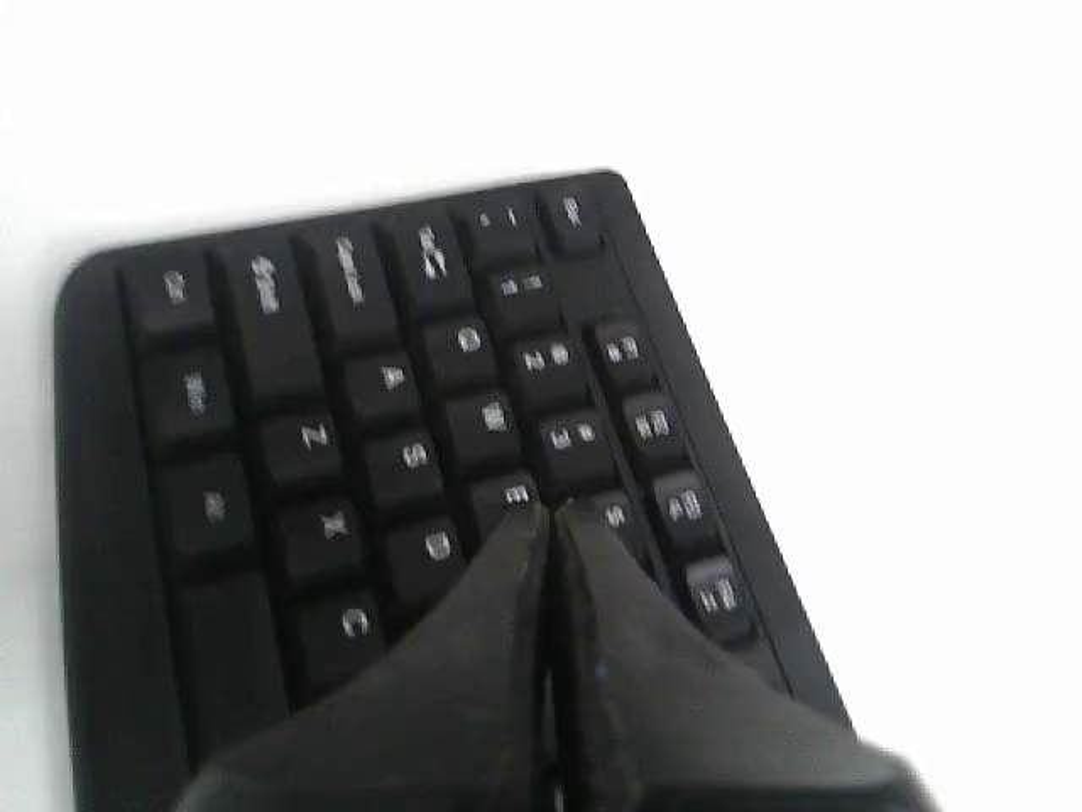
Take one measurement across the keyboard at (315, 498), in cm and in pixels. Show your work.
Actual span ~ 14.2 cm
Opposite edges: (60, 532), (733, 445)
Span in the image = sqrt((733 - 60)**2 + (532 - 445)**2) = 679 px
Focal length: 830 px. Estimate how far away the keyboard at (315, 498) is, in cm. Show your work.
Distance = focal length * actual span / span in the image = 830 * 14.2 / 679 = 17.4 cm
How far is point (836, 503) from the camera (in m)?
0.21
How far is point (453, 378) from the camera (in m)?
0.19
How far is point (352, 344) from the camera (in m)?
0.19
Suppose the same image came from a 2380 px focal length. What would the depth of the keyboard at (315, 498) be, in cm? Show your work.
Distance = focal length * actual span / span in the image = 2380 * 14.2 / 679 = 49.8 cm
